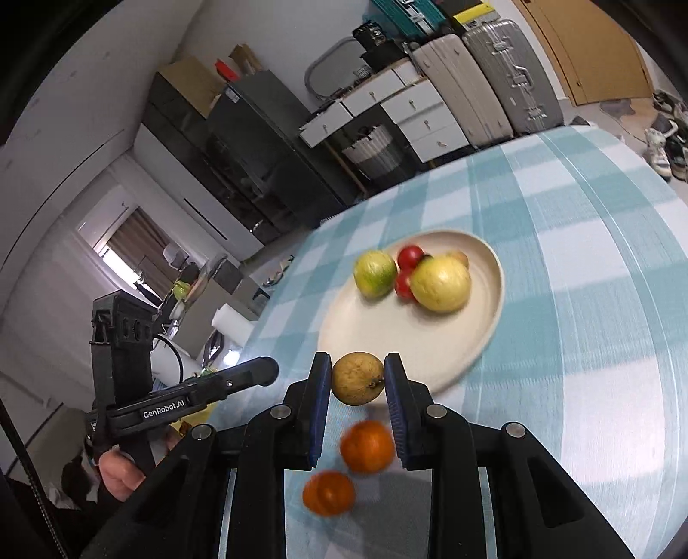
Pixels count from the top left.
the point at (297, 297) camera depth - 19.8 inches
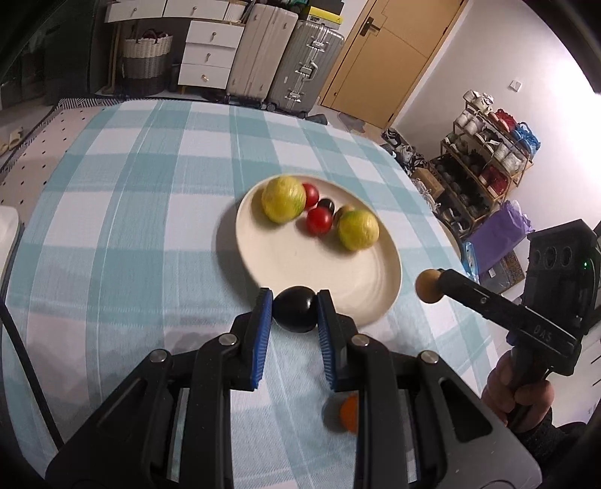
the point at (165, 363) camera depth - 2.4 inches
